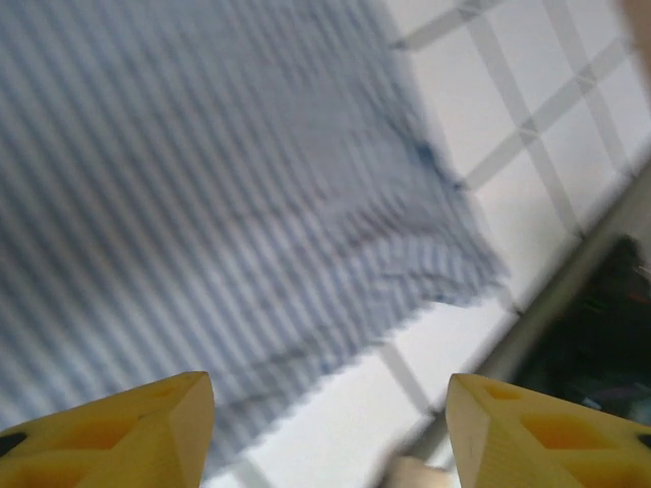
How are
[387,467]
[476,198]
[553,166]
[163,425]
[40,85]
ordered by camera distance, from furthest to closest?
[553,166], [476,198], [387,467], [40,85], [163,425]

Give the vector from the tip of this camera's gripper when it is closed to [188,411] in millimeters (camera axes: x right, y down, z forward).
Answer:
(-28, -2, -15)

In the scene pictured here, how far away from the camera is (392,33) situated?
250 millimetres

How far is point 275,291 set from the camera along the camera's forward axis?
20.7 centimetres

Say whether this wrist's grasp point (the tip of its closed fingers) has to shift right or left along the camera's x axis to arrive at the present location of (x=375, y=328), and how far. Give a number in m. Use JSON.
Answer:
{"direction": "right", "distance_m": 0.029}

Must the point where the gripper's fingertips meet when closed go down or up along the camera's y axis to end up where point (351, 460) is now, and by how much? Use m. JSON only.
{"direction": "down", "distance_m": 0.085}

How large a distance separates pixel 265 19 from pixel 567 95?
26.2 cm

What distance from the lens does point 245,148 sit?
20.3 cm

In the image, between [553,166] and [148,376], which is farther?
[553,166]

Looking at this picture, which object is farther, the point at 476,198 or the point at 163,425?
the point at 476,198

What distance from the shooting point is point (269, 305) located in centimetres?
20.5

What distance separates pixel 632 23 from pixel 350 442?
0.458 m

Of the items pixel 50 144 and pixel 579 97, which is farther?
pixel 579 97

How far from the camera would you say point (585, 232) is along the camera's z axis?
334 mm

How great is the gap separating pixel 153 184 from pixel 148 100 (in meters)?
0.039

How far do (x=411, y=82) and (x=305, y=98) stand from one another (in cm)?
7.8

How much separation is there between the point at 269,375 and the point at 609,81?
39.3 cm

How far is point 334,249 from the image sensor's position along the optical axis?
0.734 feet

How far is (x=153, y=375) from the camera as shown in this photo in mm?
179

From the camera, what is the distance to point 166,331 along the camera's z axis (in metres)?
0.182

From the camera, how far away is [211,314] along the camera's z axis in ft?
0.630

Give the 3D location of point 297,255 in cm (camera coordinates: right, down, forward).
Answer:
(-1.4, 0.5, 21.4)

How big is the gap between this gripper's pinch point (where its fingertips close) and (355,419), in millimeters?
147

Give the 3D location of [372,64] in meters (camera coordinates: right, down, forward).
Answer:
(0.030, -0.110, 0.242)

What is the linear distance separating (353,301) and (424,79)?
15.1cm

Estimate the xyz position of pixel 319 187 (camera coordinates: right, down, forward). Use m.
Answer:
(-0.002, -0.032, 0.221)

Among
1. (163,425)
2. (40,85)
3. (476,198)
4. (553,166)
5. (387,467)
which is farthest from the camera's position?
(553,166)
